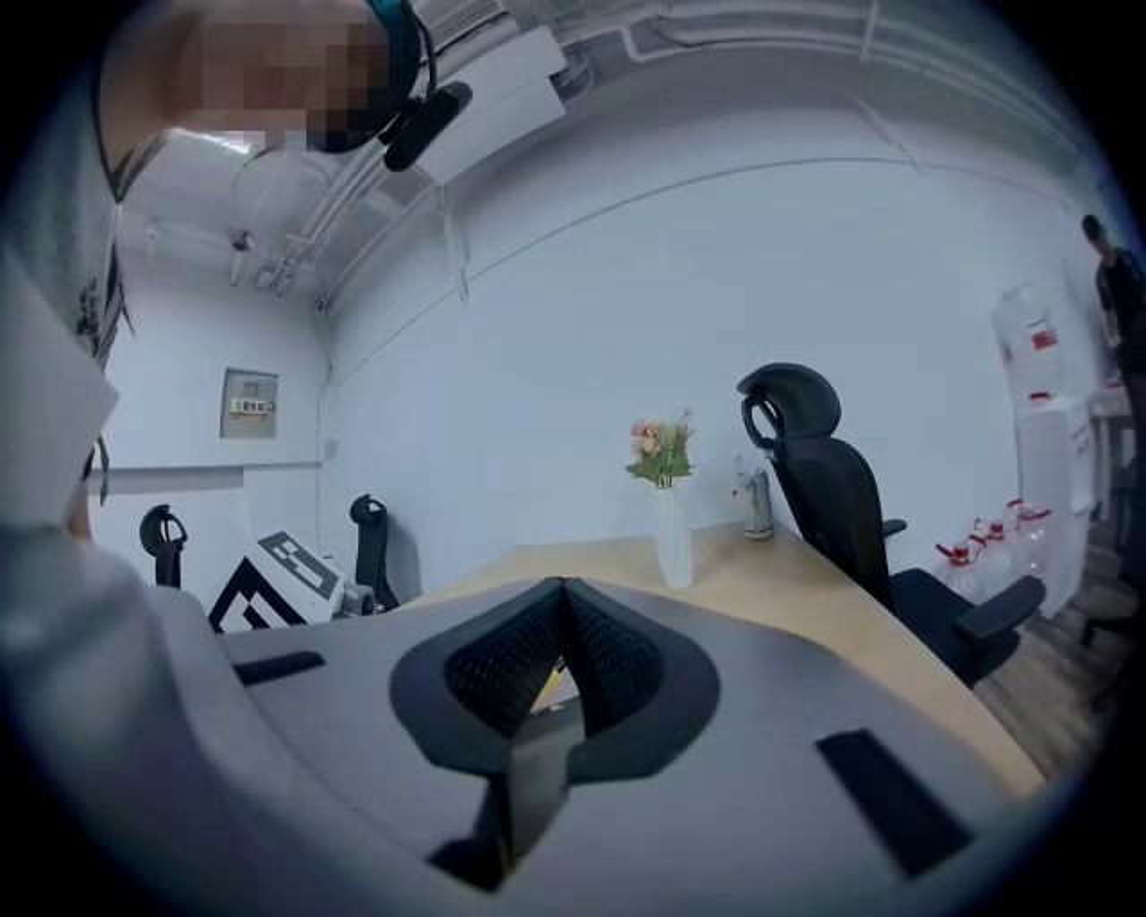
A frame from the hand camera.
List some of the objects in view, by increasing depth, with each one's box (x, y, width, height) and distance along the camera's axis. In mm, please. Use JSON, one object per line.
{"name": "white flower vase", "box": [654, 487, 39, 102], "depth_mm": 491}
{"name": "black office chair", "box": [349, 494, 50, 119], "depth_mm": 1295}

